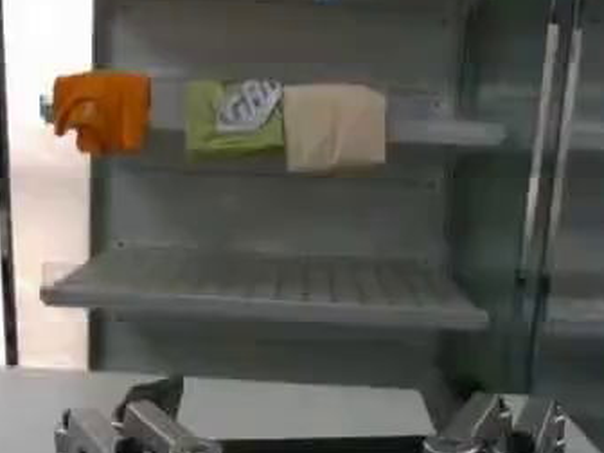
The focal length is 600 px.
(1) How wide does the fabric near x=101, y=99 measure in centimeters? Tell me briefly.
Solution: Looks like 18.4 cm.
